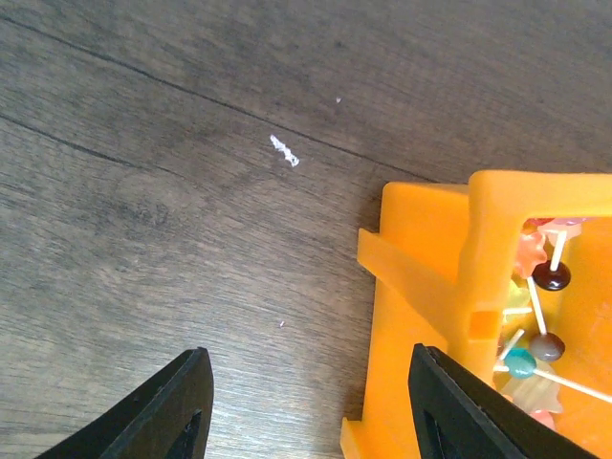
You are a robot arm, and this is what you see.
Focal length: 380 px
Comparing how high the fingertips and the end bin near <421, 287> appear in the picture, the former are lower.
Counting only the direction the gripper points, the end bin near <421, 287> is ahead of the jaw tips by 2.2cm.
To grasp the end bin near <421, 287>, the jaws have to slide right.
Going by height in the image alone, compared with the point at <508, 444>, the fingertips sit higher.
